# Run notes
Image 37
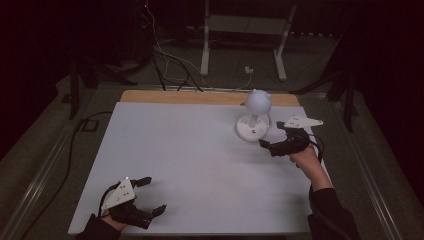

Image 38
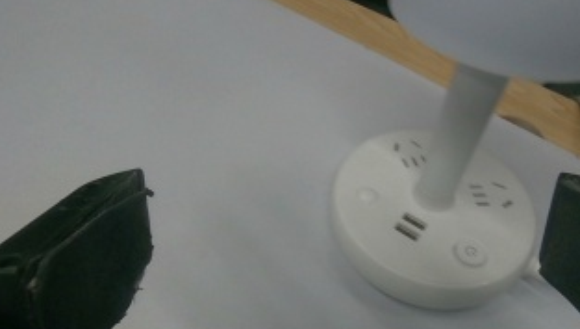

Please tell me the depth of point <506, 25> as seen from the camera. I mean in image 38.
4.7 inches
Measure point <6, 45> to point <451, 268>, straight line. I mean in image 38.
17.3 inches
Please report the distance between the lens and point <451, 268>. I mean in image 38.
8.0 inches
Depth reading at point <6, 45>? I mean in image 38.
15.6 inches
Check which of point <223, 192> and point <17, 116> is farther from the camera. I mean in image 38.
point <17, 116>
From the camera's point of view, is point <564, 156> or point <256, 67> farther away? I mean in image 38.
point <256, 67>
